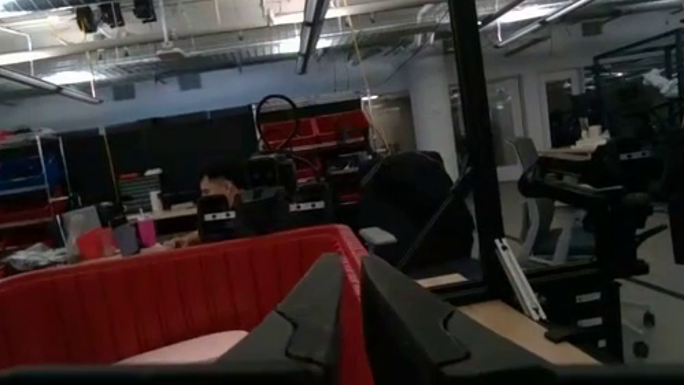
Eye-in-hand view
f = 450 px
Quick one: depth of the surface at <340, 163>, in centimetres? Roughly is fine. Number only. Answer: 416
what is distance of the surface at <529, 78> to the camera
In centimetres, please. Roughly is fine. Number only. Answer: 539
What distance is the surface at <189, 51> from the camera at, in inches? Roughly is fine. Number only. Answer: 173
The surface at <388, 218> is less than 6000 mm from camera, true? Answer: yes
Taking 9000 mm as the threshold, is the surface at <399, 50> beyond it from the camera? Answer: no
